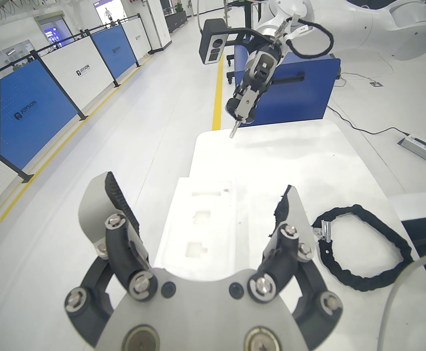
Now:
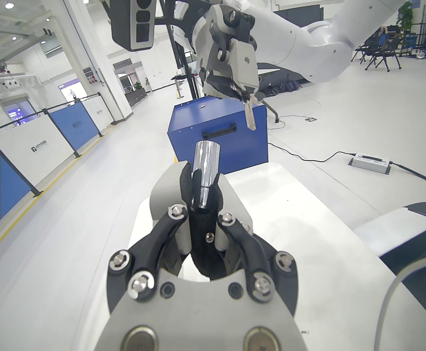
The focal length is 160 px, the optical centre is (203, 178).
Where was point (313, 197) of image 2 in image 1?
[356, 157]
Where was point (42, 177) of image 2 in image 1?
[87, 102]
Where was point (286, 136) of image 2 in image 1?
[342, 97]
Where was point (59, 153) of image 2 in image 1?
[100, 80]
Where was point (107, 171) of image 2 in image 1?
[147, 104]
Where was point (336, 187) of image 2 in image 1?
[377, 162]
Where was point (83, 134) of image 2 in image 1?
[122, 62]
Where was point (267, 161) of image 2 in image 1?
[321, 117]
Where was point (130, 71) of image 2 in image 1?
out of view
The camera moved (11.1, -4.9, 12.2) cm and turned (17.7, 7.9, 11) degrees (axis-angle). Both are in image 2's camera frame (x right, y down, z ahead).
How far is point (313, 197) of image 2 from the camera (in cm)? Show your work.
Match in image 1: (356, 157)
Lens distortion: too large to triangulate
Estimated depth: about 46.8 cm
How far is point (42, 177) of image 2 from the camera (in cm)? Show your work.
Match in image 1: (87, 102)
Lens distortion: too large to triangulate
Estimated depth: about 268.4 cm
